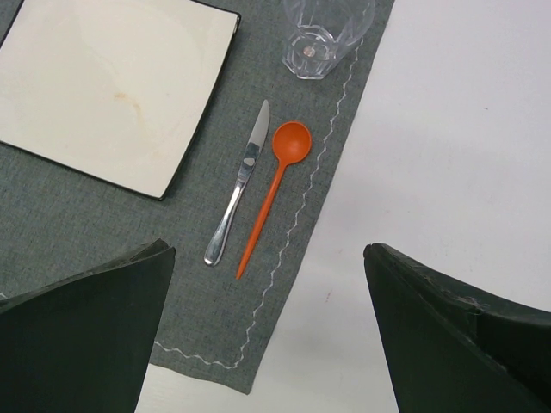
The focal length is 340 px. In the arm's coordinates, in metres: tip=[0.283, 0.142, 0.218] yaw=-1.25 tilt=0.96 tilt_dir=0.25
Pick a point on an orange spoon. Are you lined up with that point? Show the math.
Orange spoon: at (291, 142)
Going straight down, the gripper lands at: (251, 238)
Offset right in the image ≈ 0.041 m
Offset up in the image ≈ 0.101 m
Image right, in the arm's axes = (cos(yaw), sin(yaw)) = (cos(-1.25), sin(-1.25)) = (0.315, -0.949)
Image up, in the arm's axes = (-sin(yaw), cos(yaw)) = (0.949, 0.315)
Move = offset right × image right + offset up × image up = 0.041 × (0.315, -0.949) + 0.101 × (0.949, 0.315) = (0.109, -0.007) m
Goal = tip + move = (0.283, 0.142) + (0.109, -0.007) = (0.392, 0.135) m
Distance to move = √(0.109² + (-0.007)²) = 0.109 m
Lined up (within 0.02 m)? 0.109 ≥ 0.02, so no
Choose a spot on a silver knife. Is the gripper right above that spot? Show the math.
Silver knife: at (215, 249)
Going straight down, the gripper lands at: (251, 238)
Offset right in the image ≈ -0.037 m
Offset up in the image ≈ -0.012 m
Image right, in the arm's axes = (cos(yaw), sin(yaw)) = (cos(-1.25), sin(-1.25)) = (0.315, -0.949)
Image up, in the arm's axes = (-sin(yaw), cos(yaw)) = (0.949, 0.315)
Move = offset right × image right + offset up × image up = -0.037 × (0.315, -0.949) + (-0.012) × (0.949, 0.315) = (-0.023, 0.031) m
Goal = tip + move = (0.283, 0.142) + (-0.023, 0.031) = (0.260, 0.173) m
Distance to move = √((-0.023)² + 0.031²) = 0.039 m
Lined up (within 0.02 m)? 0.039 ≥ 0.02, so no
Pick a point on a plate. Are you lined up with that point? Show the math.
Plate: at (108, 81)
Going straight down, the gripper lands at: (251, 238)
Offset right in the image ≈ -0.151 m
Offset up in the image ≈ 0.160 m
Image right, in the arm's axes = (cos(yaw), sin(yaw)) = (cos(-1.25), sin(-1.25)) = (0.315, -0.949)
Image up, in the arm's axes = (-sin(yaw), cos(yaw)) = (0.949, 0.315)
Move = offset right × image right + offset up × image up = -0.151 × (0.315, -0.949) + 0.160 × (0.949, 0.315) = (0.104, 0.194) m
Goal = tip + move = (0.283, 0.142) + (0.104, 0.194) = (0.387, 0.336) m
Distance to move = √(0.104² + 0.194²) = 0.220 m
Lined up (within 0.02 m)? 0.220 ≥ 0.02, so no
